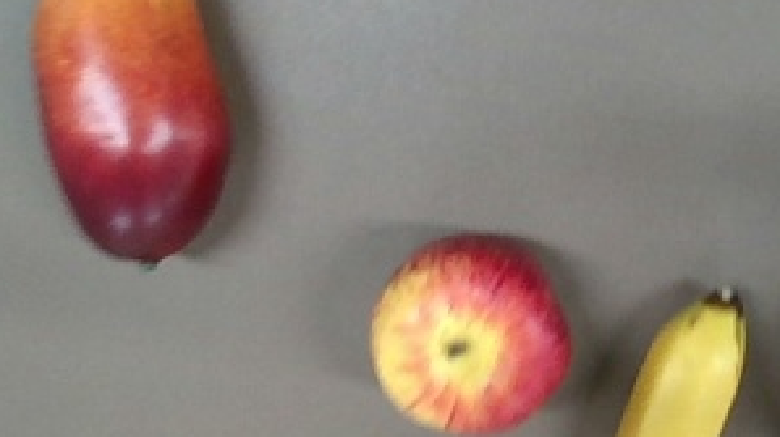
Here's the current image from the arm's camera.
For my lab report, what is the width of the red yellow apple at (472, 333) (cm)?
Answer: ~6.9 cm
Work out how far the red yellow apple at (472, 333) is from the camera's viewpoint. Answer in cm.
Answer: ~35.2 cm
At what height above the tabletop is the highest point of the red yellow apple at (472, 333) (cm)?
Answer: ~6.5 cm
